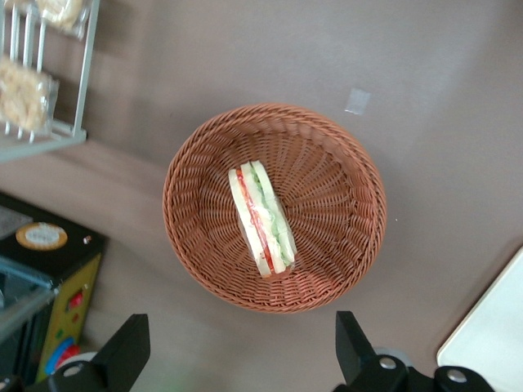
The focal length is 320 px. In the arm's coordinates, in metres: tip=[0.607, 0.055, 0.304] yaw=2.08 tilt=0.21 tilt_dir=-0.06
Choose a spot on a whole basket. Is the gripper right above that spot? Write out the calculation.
Whole basket: pixel (195, 237)
Where the gripper would land: (277, 167)
Offset right in the image ≈ -0.120 m
Offset up in the image ≈ -0.104 m
Image right, in the arm's axes = (cos(yaw), sin(yaw)) = (cos(2.08), sin(2.08)) = (-0.487, 0.873)
Image up, in the arm's axes = (-sin(yaw), cos(yaw)) = (-0.873, -0.487)
Move = offset right * image right + offset up * image up = -0.120 * (-0.487, 0.873) + (-0.104) * (-0.873, -0.487) = (0.149, -0.054) m
New position = tip + move = (0.607, 0.055) + (0.149, -0.054) = (0.756, 0.001) m
Distance to move = sqrt(0.149^2 + (-0.054)^2) = 0.158 m
Lined up (within 0.02 m)? 0.158 >= 0.02, so no
